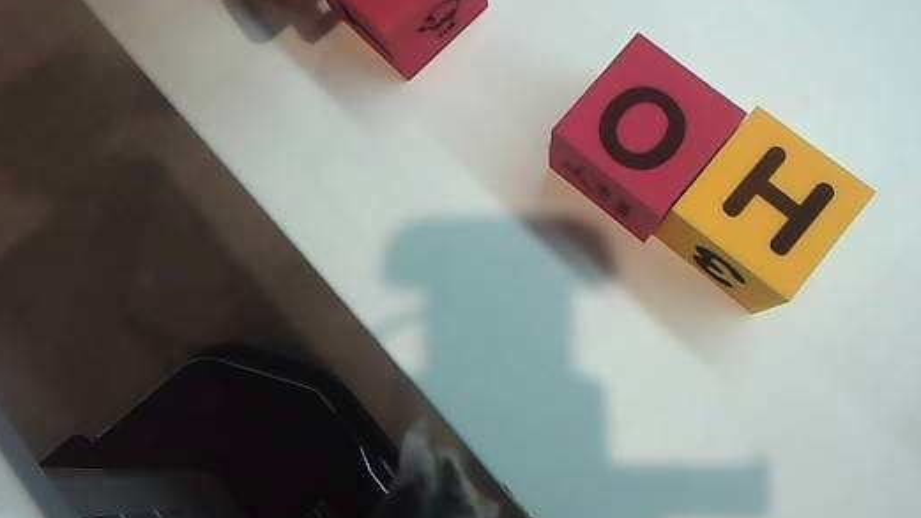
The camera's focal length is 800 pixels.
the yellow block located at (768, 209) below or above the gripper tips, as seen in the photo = above
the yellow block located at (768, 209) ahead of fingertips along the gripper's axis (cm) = 16.8
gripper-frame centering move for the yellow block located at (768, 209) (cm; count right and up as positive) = (+9.5, -7.7)
